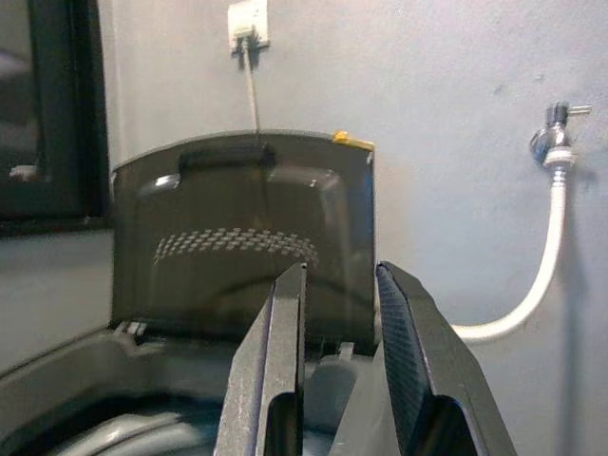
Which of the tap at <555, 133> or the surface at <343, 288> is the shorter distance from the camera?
The surface at <343, 288>.
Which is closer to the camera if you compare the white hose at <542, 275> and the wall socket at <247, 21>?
The white hose.
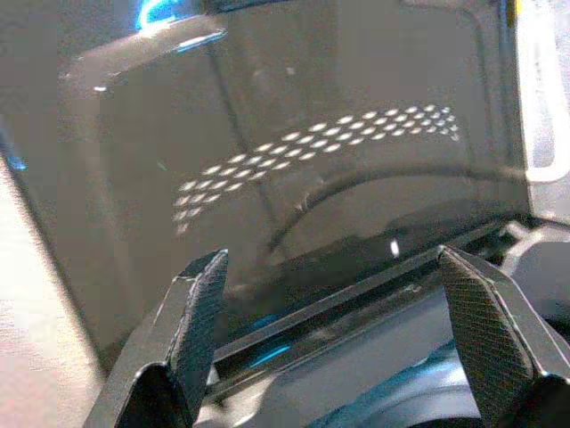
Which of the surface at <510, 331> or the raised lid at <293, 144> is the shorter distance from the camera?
The surface at <510, 331>.
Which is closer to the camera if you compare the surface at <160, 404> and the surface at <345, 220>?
The surface at <160, 404>.
